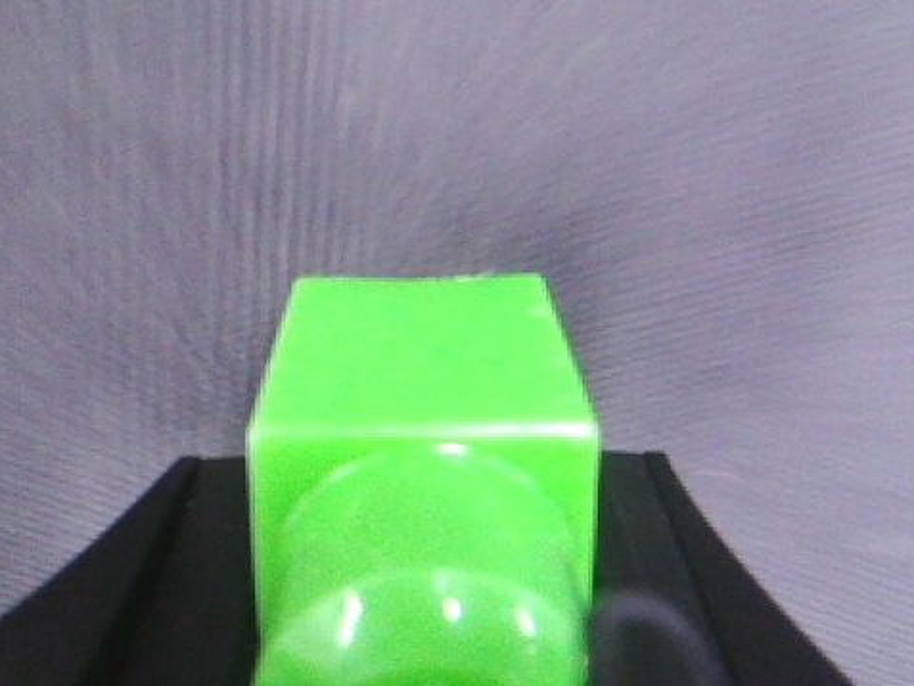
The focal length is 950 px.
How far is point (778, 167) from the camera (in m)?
0.132
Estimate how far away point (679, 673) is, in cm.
8.0
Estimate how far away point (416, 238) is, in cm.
13.5
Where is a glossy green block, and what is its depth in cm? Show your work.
Position in the image: (424, 430)
Edges: (251, 513), (594, 513)
Size in the image = 594 - 251 = 343 px
True size ~ 3.1 cm
Distance = focal length * true size / size in the image = 950 * 3.1 / 343 = 8.6 cm
